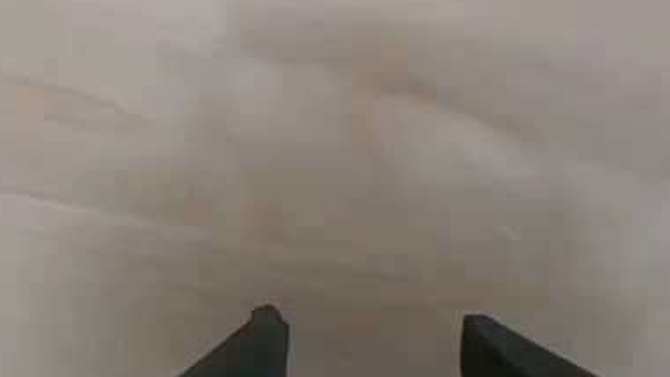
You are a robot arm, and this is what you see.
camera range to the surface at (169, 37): 10.9 centimetres
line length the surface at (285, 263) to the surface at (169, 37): 4.9 centimetres
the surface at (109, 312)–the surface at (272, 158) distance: 4.7 centimetres
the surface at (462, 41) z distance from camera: 10.9 centimetres
